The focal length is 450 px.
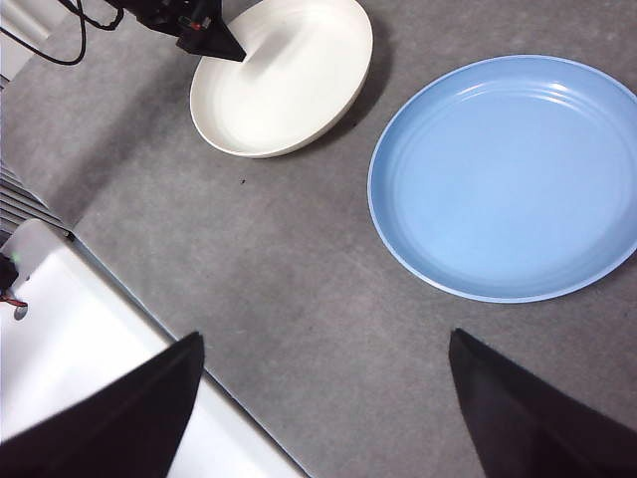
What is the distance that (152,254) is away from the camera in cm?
45.0

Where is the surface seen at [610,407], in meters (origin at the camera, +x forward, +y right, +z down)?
(0.272, 0.172, 0.103)

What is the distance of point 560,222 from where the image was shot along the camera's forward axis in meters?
0.32

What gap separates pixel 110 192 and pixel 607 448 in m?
0.53

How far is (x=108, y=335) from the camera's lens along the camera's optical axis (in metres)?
0.43

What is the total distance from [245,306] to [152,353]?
0.10 metres

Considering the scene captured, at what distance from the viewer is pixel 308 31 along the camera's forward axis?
0.48 m

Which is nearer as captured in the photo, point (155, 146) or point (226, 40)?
point (226, 40)

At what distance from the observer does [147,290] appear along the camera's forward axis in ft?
1.43

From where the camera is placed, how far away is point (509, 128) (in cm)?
35.8

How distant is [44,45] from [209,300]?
0.54 m

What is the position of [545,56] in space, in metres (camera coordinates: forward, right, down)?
(0.345, 0.168, -0.139)

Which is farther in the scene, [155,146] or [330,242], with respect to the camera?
[155,146]

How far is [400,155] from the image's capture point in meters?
0.38

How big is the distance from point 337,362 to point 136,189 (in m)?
0.30

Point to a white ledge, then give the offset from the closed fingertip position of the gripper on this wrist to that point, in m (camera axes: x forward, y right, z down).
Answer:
[80,350], offset (0.311, -0.238, 0.079)

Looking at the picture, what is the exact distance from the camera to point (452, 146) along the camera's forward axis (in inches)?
14.46

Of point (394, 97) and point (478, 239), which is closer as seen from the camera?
point (478, 239)
